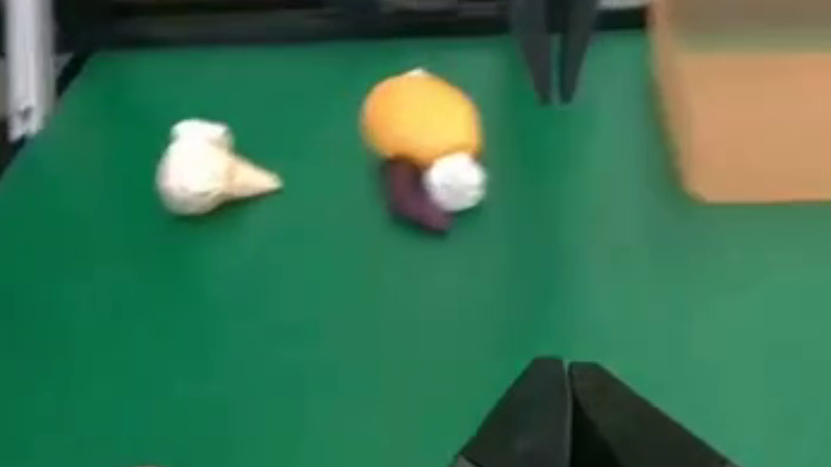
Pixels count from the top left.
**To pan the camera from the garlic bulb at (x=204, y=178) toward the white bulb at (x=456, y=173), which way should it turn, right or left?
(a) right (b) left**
(a)

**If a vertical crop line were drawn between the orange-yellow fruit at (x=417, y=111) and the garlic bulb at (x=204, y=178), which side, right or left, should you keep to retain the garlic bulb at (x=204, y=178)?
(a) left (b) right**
(a)

